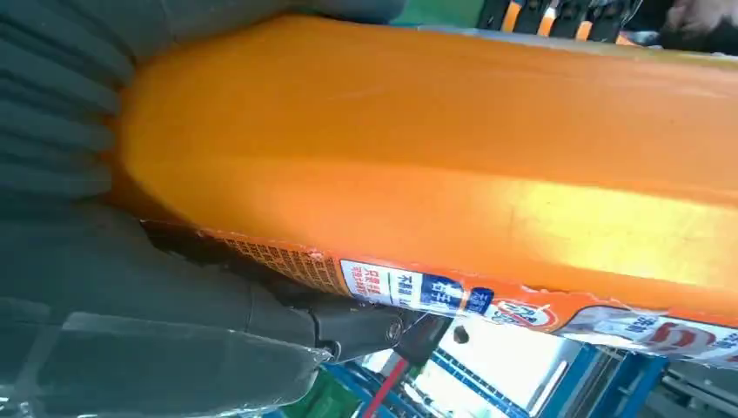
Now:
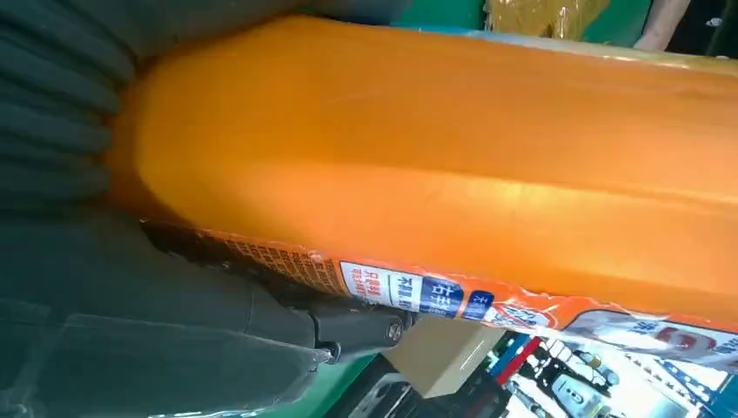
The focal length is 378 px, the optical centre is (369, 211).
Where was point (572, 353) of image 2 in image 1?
hidden
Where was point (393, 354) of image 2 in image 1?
hidden
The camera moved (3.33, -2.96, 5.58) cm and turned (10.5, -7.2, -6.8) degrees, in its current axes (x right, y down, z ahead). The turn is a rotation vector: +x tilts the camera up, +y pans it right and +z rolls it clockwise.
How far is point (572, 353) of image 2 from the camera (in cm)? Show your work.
Same point in image 1: hidden, so can't triangulate
Depth ~ 313.7 cm
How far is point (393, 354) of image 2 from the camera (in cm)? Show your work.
Same point in image 1: hidden, so can't triangulate
Depth ~ 73.2 cm
